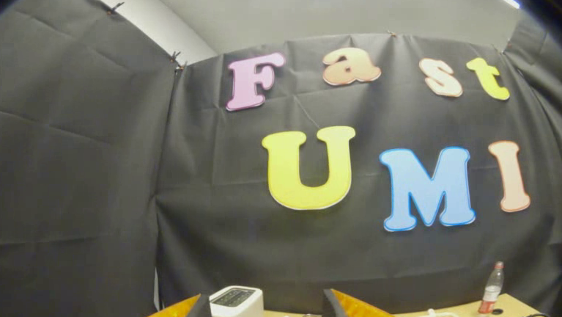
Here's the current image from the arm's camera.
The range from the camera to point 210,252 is 33.6 in.
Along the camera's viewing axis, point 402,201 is 29.7 in out.
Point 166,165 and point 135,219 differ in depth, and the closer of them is point 135,219.
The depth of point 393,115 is 34.7 in.
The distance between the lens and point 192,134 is 43.0 in.
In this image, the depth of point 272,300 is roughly 29.1 in.
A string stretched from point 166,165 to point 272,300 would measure 32.9 in.
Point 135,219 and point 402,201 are 41.4 in apart.
